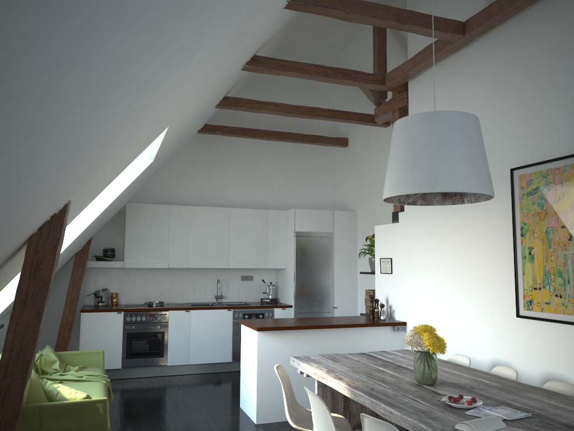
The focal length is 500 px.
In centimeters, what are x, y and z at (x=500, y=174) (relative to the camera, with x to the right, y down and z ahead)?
(178, -34, 416)

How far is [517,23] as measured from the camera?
404cm

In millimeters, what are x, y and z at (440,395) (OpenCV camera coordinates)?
(887, 1039, 2865)

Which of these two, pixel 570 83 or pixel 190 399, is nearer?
pixel 570 83

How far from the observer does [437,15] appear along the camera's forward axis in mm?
5063

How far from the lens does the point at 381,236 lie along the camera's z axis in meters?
5.92

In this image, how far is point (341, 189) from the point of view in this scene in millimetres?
8485

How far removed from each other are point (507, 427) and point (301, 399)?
2944mm

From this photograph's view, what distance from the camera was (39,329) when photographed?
2.58 meters

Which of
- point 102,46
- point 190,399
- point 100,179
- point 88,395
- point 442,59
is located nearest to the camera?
point 102,46

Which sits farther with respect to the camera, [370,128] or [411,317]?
[370,128]

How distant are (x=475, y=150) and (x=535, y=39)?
1541 mm

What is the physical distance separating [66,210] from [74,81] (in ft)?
5.09

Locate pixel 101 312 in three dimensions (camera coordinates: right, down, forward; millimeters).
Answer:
(-2421, 1264, 6496)

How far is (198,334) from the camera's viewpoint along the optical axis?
6889mm

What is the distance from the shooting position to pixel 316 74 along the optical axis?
17.1 ft

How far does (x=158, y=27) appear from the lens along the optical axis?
1.53 m

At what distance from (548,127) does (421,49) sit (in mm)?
2003

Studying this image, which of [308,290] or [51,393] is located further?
[308,290]

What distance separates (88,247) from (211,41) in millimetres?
4932

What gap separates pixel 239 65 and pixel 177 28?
3.08 meters

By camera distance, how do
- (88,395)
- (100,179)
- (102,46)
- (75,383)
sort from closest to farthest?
1. (102,46)
2. (100,179)
3. (88,395)
4. (75,383)

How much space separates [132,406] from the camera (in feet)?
17.5
